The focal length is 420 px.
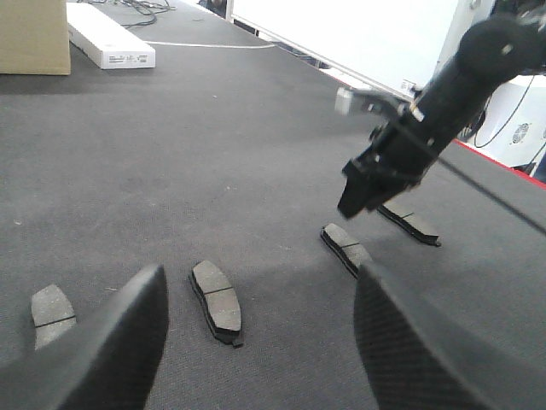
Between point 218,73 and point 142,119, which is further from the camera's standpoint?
point 218,73

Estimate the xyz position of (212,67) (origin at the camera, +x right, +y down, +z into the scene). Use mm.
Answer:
(-139, -340, 1198)

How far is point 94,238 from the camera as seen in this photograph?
1.625ft

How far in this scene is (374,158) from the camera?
0.479 metres

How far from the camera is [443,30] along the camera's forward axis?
101.8cm

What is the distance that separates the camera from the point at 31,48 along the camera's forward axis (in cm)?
88.5

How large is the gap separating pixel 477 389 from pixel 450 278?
0.525 meters

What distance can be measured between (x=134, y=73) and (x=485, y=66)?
84.5 centimetres

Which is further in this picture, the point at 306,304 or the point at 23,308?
the point at 306,304

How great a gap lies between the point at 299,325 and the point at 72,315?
0.706 ft

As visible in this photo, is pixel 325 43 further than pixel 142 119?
Yes

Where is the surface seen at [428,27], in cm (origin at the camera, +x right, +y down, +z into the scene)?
(41.7, -39.7, 105.3)

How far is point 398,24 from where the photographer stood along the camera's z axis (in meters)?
1.128

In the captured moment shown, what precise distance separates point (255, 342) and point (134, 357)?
33.0 cm

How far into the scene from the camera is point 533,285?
0.554m

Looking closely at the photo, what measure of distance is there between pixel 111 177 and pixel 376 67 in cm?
87.4

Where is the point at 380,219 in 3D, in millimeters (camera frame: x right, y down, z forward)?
(180, 48, 634)

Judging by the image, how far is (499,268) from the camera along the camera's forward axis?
1.884 ft

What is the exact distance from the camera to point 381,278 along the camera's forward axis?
0.110m

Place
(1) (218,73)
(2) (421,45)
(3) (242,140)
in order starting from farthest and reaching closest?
1. (1) (218,73)
2. (2) (421,45)
3. (3) (242,140)

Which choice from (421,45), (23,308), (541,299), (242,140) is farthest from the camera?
(421,45)

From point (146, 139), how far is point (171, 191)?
175 mm

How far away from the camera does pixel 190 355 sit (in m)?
0.383
